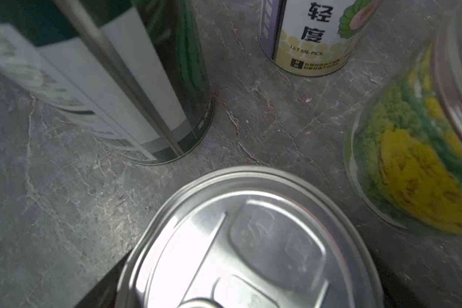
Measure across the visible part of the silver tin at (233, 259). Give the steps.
True size ≈ 7.7 cm
Opposite edges: (128, 259), (371, 259)
Size in the image = 371 - 128 = 243 px
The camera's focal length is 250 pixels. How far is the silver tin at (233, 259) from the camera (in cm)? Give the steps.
Depth = focal length · true size / size in the image = 250 · 7.7 / 243 = 7.9 cm
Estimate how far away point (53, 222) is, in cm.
14.2
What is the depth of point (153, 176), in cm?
15.3
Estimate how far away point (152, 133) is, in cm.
11.7
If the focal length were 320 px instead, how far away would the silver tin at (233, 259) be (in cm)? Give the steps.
Depth = focal length · true size / size in the image = 320 · 7.7 / 243 = 10.1 cm
